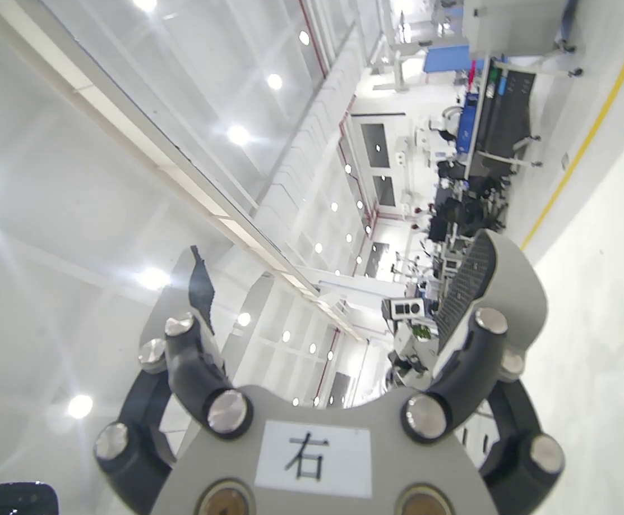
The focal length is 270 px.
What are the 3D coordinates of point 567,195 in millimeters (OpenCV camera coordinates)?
(2080, -493, 2014)

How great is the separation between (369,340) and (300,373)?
5.885ft

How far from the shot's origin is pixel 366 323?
6.656 meters

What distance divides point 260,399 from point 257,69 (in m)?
5.218

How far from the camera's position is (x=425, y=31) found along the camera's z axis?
107.55 inches

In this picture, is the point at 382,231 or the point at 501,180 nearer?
the point at 501,180

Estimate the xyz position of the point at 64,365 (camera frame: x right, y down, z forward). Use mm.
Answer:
(-2979, 1315, 3159)

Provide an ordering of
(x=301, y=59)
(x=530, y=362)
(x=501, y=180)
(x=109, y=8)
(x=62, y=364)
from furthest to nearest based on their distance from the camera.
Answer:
(x=301, y=59) > (x=501, y=180) > (x=62, y=364) > (x=109, y=8) > (x=530, y=362)

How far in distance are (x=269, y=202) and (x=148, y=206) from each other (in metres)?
1.784

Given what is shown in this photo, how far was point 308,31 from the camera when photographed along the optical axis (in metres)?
4.654

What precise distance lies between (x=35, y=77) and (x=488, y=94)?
184.44 inches

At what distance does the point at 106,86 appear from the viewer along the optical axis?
7.872ft

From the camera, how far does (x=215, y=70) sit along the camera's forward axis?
3.612 metres

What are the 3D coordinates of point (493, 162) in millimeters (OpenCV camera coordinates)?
(2580, -1327, 3580)

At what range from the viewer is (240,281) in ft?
13.853

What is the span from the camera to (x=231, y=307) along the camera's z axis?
13.626ft

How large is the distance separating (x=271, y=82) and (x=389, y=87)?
2475 millimetres

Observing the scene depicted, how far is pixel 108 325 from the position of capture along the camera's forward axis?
133.94 inches

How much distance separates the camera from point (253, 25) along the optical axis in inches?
153.12

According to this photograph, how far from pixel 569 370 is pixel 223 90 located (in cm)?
464.6

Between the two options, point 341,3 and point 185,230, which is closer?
point 185,230

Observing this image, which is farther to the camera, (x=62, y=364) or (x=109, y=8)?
(x=62, y=364)

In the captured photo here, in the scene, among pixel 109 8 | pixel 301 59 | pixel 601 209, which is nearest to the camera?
pixel 601 209
